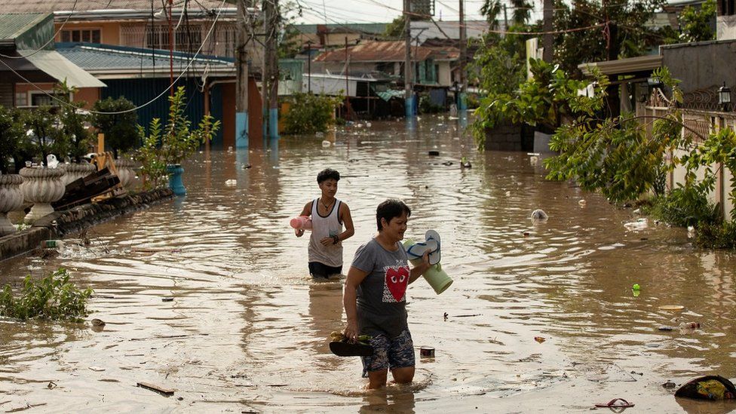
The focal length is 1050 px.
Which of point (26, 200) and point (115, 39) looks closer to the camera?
point (26, 200)

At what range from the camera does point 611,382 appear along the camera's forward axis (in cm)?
718

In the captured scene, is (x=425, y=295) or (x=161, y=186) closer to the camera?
(x=425, y=295)

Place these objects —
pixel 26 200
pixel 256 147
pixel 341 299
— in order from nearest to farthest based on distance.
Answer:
pixel 341 299
pixel 26 200
pixel 256 147

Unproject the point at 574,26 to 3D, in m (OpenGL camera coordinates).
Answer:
(7.43, 6.52, -37.81)

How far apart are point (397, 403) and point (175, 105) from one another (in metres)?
13.9

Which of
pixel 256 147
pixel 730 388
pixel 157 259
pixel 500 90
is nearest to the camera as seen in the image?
pixel 730 388

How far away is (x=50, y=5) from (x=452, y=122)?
22.7m

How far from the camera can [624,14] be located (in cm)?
3691

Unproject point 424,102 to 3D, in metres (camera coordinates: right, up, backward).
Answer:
(4.12, 7.69, -77.00)

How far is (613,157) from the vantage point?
45.8ft

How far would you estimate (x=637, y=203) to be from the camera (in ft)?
58.7

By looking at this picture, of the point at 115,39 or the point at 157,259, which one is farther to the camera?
the point at 115,39

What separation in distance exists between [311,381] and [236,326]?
6.57ft

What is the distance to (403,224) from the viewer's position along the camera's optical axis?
6789 mm

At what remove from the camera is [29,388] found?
7.16m

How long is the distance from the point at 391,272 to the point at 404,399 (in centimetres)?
86

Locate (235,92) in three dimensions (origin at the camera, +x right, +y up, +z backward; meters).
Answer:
(-5.06, 4.38, -40.12)

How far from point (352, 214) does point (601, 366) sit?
34.0 feet

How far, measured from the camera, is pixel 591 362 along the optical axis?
7.79 meters

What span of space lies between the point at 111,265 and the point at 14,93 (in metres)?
16.1

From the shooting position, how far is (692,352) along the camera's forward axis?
8.05 meters

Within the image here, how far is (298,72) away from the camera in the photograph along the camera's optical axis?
2425 inches
